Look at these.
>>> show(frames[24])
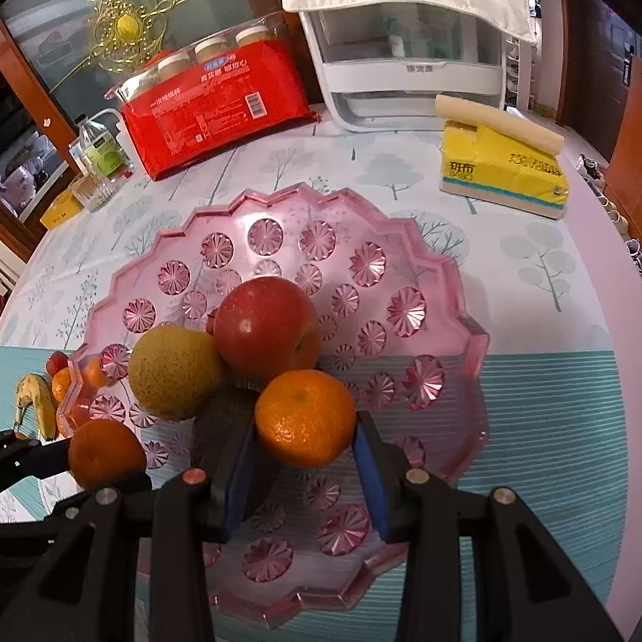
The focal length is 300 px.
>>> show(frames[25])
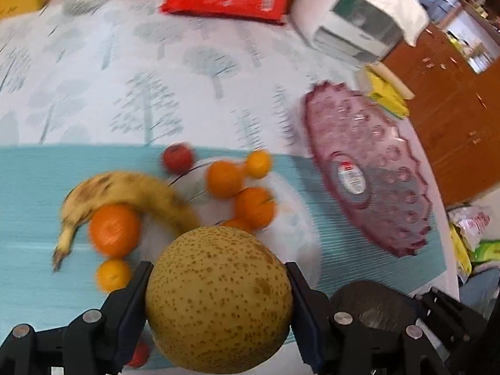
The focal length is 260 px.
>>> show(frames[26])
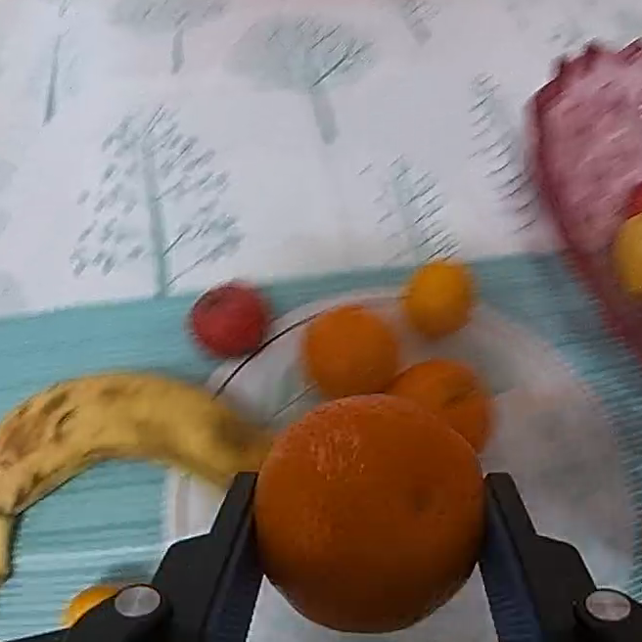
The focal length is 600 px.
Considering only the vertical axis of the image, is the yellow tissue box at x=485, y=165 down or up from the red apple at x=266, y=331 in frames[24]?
up
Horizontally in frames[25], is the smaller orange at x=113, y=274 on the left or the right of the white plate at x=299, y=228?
left
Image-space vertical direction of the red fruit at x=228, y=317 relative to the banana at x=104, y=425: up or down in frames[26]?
up
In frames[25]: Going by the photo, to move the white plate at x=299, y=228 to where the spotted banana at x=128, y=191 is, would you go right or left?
left
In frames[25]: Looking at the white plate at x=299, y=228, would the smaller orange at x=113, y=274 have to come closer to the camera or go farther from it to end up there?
farther
